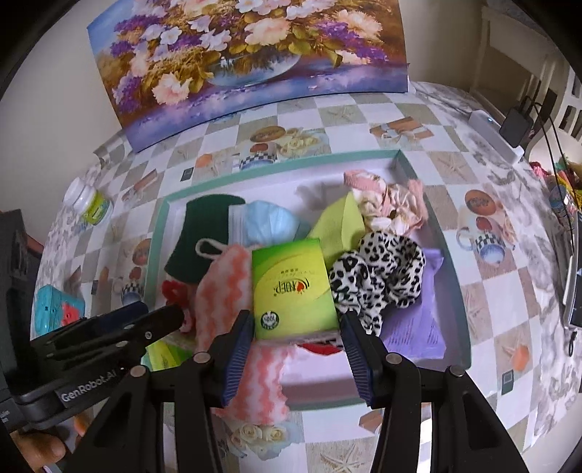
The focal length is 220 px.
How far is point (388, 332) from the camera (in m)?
0.152
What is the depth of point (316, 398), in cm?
16.1
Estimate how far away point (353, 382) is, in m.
0.162
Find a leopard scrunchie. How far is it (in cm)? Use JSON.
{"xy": [378, 273], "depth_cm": 14.5}
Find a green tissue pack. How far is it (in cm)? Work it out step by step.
Position in the image: (291, 287)
Edges: (252, 296), (330, 288)
Apparent size = √((330 − 252)² + (296 − 288)²) = 78 px
Physical size ≈ 4.7 cm
Distance from the camera = focal length × physical size ÷ apparent size = 220 × 4.7 ÷ 78 = 13.3 cm
